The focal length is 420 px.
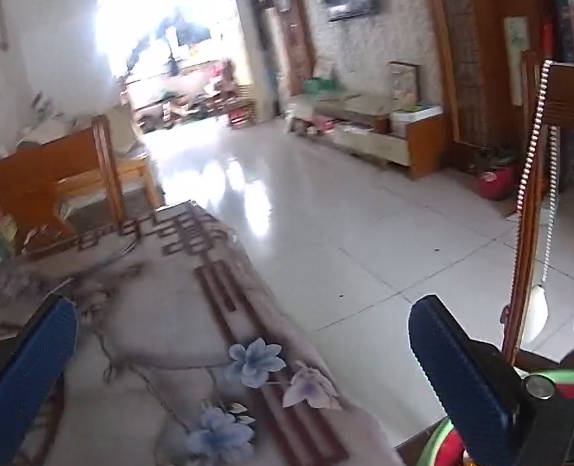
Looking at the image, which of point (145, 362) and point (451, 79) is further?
point (451, 79)

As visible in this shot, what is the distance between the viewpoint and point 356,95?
10.924ft

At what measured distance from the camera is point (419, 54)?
8.319 ft

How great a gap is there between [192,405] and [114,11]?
16.962 feet

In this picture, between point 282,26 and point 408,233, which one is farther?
point 282,26

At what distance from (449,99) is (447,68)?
0.659ft

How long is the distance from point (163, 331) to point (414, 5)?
8.858 feet

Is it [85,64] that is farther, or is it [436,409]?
[85,64]

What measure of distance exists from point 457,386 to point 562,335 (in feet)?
4.788

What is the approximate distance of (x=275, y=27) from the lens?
4.329m

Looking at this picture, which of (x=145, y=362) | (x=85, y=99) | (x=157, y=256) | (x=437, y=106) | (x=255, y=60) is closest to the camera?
(x=145, y=362)

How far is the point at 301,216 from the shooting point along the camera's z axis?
2405 mm

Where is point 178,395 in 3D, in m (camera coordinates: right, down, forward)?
(-0.095, 0.150, 0.350)

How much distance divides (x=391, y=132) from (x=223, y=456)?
265.8cm

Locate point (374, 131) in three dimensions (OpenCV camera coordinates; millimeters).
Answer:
(619, -694, 2787)

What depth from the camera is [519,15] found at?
168.6cm

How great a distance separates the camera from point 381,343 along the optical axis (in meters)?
1.382

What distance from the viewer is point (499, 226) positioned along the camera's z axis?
184.9cm

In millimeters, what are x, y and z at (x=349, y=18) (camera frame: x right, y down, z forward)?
(561, -1766, 3104)

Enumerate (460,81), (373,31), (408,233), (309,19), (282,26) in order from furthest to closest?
(282,26), (309,19), (373,31), (460,81), (408,233)

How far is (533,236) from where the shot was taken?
53.5 centimetres

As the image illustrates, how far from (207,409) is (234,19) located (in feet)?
17.215

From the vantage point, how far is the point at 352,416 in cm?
30.6
